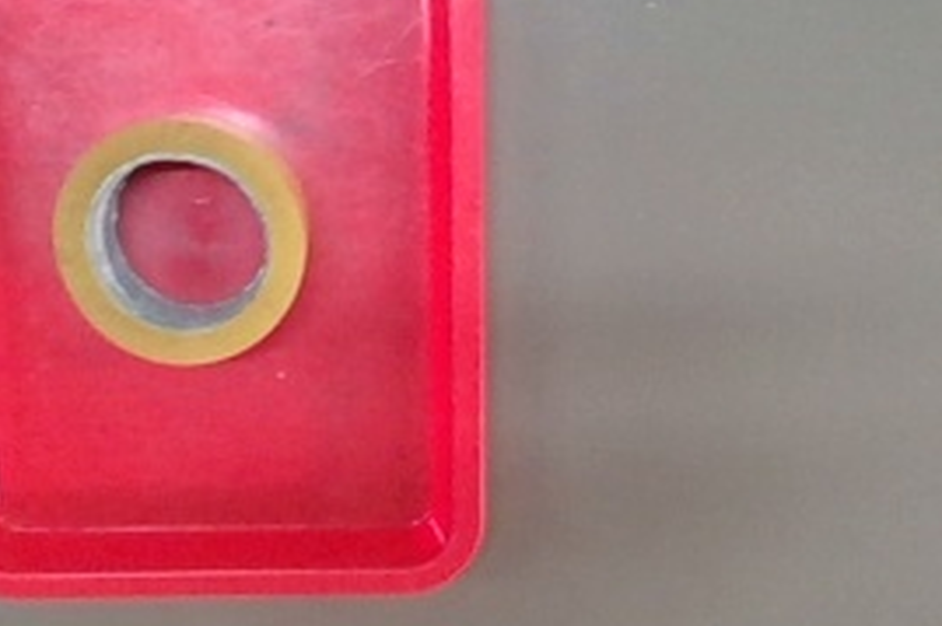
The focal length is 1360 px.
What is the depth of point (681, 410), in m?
0.664
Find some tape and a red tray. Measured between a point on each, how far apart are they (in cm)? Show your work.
Tape: pixel (180, 337), depth ~ 61.3 cm
Red tray: pixel (22, 477), depth ~ 67.0 cm
Gap in the image plane ~ 11.2 cm
Depth gap = 67.0 - 61.3 = 5.7 cm
Total distance = sqrt(gap in the image plane**2 + depth gap**2) = sqrt(11.2**2 + 5.7**2) = 12.6 cm
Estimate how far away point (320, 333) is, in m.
0.657
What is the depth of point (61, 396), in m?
0.662
